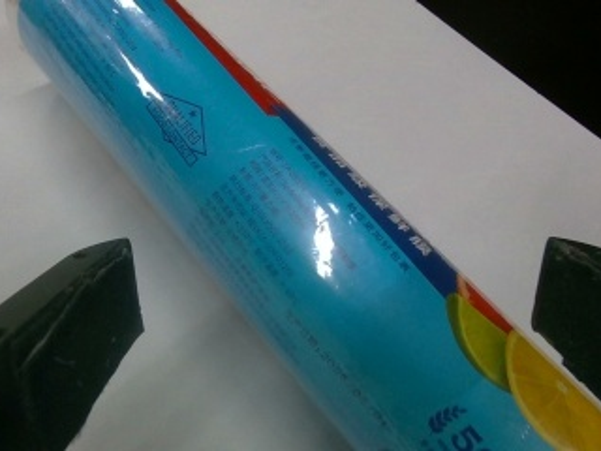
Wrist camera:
What distance is the spot at pixel (440, 344) from the camera at?
[a] 13.4 cm
[b] 9.6 cm
[b]
What distance is the spot at pixel (323, 309) from the camera at?
[a] 10.3 cm
[b] 7.3 cm
[c] 14.4 cm
[a]
What distance is the spot at pixel (19, 247) from the camera at?
[a] 13.8 cm
[b] 22.5 cm
[a]
What distance is the spot at pixel (91, 109) from the camera at?
[a] 20.2 cm
[b] 13.4 cm
[c] 8.9 cm
[b]
What distance is the spot at pixel (121, 200) from the camera at?
[a] 7.7 cm
[b] 3.7 cm
[c] 32.9 cm
[d] 15.9 cm
[d]
